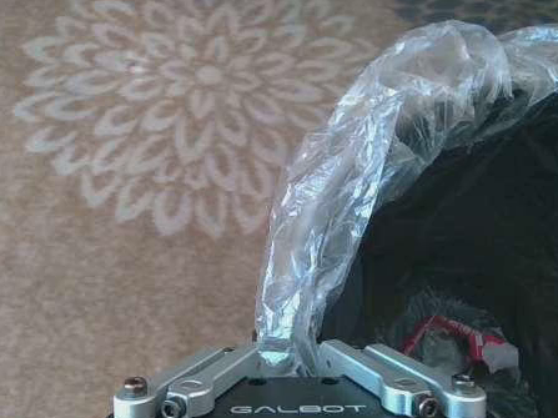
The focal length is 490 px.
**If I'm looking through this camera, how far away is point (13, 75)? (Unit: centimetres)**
About 57.6 centimetres

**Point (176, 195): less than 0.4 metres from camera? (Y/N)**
N

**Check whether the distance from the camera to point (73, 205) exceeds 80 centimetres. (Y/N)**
N

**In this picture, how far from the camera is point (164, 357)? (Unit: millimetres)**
About 450 millimetres

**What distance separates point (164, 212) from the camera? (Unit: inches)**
About 20.4 inches

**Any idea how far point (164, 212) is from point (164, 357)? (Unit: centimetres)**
About 15.2 centimetres

